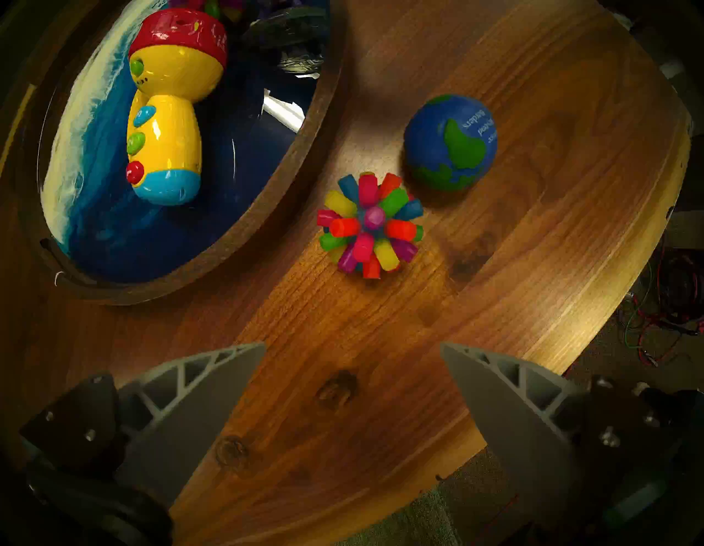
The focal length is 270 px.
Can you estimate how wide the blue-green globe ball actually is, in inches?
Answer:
2.3 in
